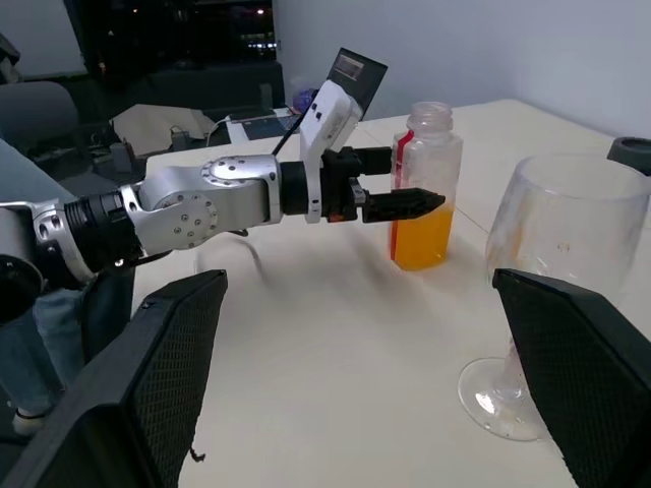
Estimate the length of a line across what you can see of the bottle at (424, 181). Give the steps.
Real span ≈ 16.0 cm
Edges: (414, 270), (433, 102)
Apparent span = sqrt((433 - 414)^2 + (270 - 102)^2) = 169 px
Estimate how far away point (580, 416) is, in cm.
7.1
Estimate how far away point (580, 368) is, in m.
0.071
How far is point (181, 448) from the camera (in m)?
0.071
